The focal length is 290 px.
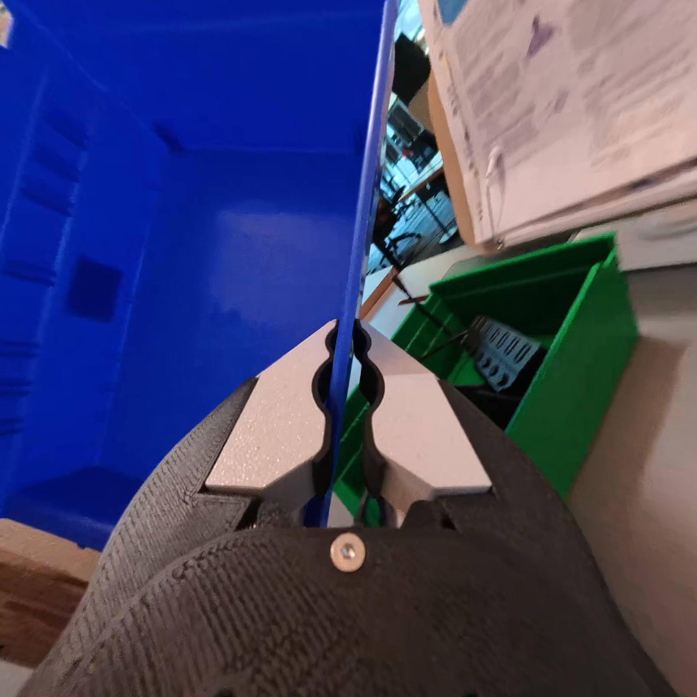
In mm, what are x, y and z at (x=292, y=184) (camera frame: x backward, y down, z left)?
(-216, -121, 42)

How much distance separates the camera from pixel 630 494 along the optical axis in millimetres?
195

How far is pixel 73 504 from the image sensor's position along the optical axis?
175mm

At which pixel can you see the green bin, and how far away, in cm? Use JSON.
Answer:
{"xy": [588, 377], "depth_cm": 21.4}

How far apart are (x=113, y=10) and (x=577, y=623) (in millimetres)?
296

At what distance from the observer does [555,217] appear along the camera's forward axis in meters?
0.279

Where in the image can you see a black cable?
(435, 321)

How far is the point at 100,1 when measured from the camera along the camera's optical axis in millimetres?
155

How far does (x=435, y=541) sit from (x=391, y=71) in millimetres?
193

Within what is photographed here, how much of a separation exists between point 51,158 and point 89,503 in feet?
0.694

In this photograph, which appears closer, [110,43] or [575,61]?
[110,43]

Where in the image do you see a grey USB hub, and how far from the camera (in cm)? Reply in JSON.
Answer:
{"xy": [505, 350], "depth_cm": 24.8}

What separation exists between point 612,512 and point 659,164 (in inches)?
9.62

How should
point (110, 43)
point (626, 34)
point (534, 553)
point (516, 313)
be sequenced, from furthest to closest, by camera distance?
point (516, 313) → point (626, 34) → point (110, 43) → point (534, 553)

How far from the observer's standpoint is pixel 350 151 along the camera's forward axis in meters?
0.212

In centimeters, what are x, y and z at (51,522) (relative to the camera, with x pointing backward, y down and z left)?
(-16.7, 10.0, 17.0)

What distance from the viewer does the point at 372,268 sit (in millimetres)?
4747

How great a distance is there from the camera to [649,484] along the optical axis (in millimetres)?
191

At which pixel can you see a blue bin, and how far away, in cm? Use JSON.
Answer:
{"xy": [207, 188], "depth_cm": 22.8}

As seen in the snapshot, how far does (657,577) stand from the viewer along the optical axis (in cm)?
16.4

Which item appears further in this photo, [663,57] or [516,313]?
[516,313]

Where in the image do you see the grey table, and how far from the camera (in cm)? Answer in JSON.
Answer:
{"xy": [660, 490], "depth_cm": 18.6}
